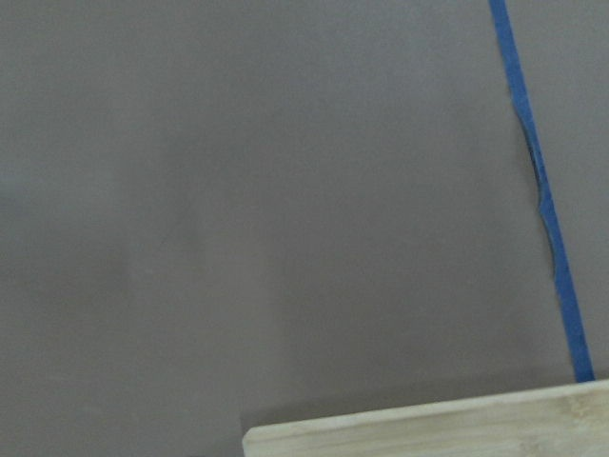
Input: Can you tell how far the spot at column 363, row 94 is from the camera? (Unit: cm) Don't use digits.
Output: twenty-nine centimetres
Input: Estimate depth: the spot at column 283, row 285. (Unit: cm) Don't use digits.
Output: twenty-eight centimetres
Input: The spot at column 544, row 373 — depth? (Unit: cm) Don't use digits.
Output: twenty-five centimetres
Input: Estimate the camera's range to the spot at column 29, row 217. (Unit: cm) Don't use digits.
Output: thirty-one centimetres
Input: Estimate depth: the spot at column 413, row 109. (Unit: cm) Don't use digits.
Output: twenty-eight centimetres
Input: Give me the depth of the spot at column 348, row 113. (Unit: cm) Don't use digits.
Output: twenty-nine centimetres
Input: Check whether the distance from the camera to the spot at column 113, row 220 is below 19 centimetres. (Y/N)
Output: N
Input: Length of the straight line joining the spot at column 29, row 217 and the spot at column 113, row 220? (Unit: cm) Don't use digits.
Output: six centimetres
